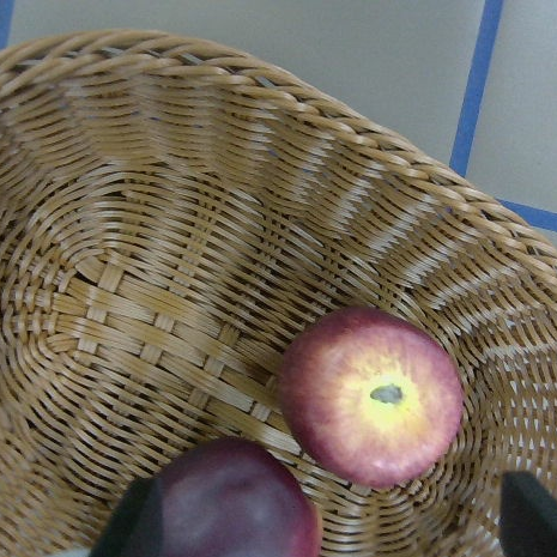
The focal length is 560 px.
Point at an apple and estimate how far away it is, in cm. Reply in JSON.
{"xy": [370, 388], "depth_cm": 21.9}
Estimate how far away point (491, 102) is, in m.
0.293
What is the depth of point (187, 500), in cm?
21.6
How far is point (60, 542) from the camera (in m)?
0.249
